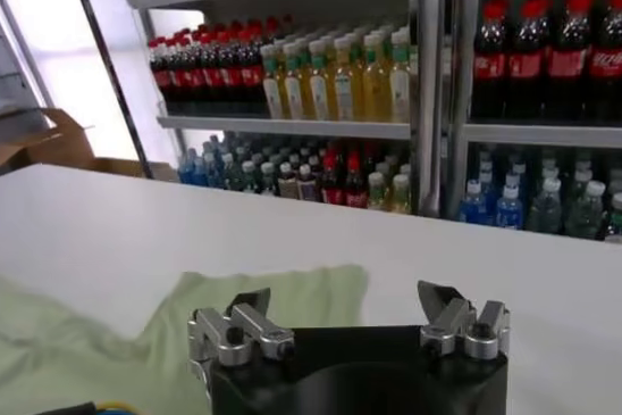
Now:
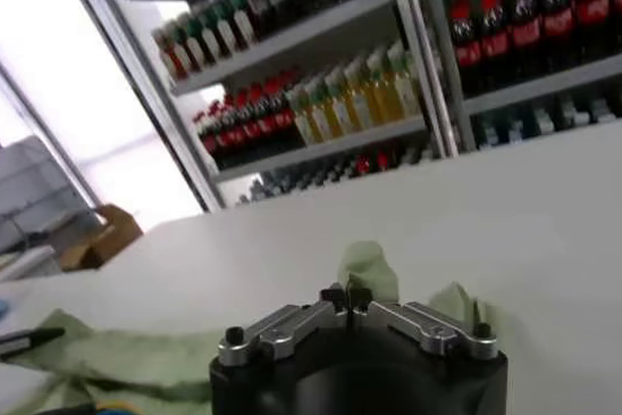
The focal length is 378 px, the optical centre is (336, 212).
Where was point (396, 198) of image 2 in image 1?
[305, 261]
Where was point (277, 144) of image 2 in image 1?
[238, 105]
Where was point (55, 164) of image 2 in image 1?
[6, 44]
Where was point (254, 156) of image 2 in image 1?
[210, 110]
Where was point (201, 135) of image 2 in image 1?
[153, 65]
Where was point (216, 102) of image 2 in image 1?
[185, 31]
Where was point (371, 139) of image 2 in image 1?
[348, 134]
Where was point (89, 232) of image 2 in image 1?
[32, 131]
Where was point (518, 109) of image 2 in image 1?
[525, 150]
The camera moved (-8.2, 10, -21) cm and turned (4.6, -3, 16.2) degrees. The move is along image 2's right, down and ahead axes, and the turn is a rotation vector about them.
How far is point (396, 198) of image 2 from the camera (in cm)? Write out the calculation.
Match in image 1: (305, 261)
Lens distortion: small
Corrected for the turn = (305, 261) rotated by (-4.6, 3, -16.2) degrees = (344, 296)
Parallax in y = 296 - 198 = 98 px
Pixels from centre = 296 - 212 = 84 px
Depth = (focal length * move down - pixels from centre * move ahead) / parallax = (378 * 10 - 84 * (-21)) / 98 = (3780 - (-1764)) / 98 = 5544 / 98 = 56.6 cm
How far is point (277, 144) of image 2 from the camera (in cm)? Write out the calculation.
Match in image 1: (238, 105)
Lens distortion: small
Corrected for the turn = (238, 105) rotated by (-4.6, 3, -16.2) degrees = (239, 166)
Parallax in x = 239 - 277 = -38 px
Pixels from centre = 239 - 336 = -97 px
Depth = (focal length * move right - pixels from centre * move ahead) / parallax = (378 * (-8.2) - (-97) * (-21)) / (-38) = (-3099.6 - 2037) / (-38) = -5136.6 / (-38) = 135.2 cm
